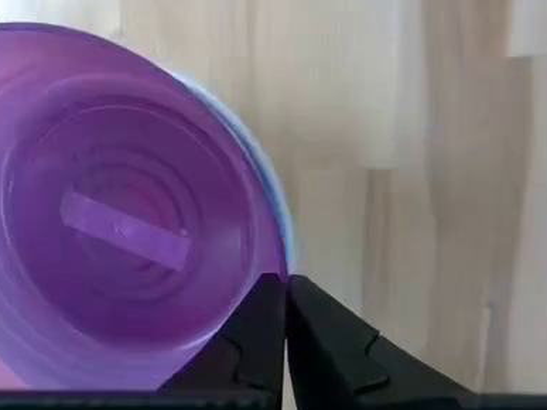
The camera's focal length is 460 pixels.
**Question:** How far does the camera sit from the surface at (x=262, y=26)? Measure in millimeters.
**Answer:** around 217 mm

**Question:** Quick one: depth of the surface at (x=519, y=212)? Measure in millimeters.
**Answer:** around 209 mm

**Question:** Depth reading at the surface at (x=493, y=118)? Measure in millimeters.
**Answer:** around 206 mm

